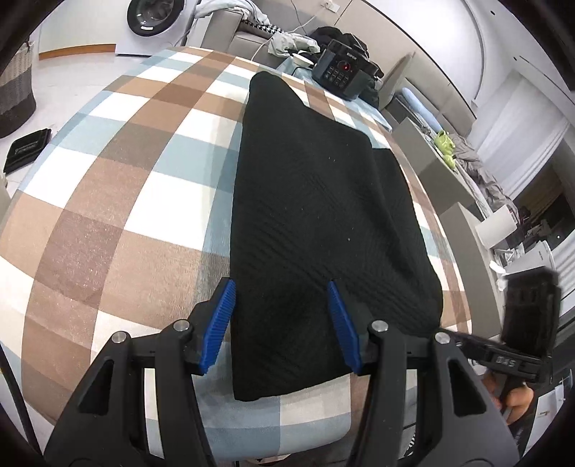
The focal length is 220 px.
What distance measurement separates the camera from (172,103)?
0.793 feet

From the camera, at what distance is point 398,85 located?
231.7 centimetres

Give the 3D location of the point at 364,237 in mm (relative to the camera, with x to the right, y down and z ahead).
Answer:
(82, 7, 210)

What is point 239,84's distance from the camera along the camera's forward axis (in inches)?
13.86

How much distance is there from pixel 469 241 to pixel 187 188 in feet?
2.019

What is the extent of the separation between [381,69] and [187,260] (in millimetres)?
3324

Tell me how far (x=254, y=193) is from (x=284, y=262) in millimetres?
58

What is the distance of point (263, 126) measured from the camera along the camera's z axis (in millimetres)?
214

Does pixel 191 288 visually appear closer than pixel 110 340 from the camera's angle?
No

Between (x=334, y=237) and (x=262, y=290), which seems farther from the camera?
(x=334, y=237)

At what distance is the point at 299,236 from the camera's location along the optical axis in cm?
16.2

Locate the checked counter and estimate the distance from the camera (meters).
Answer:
(108, 216), 0.139 meters

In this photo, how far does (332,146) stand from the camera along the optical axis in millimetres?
281

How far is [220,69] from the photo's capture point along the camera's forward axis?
1.201 feet

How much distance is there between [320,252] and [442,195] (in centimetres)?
105.1

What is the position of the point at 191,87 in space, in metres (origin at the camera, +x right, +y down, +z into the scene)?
(-0.142, -0.227, 0.282)

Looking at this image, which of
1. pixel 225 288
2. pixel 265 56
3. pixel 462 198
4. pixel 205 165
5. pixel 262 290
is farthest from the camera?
pixel 265 56

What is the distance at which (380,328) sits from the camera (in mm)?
73
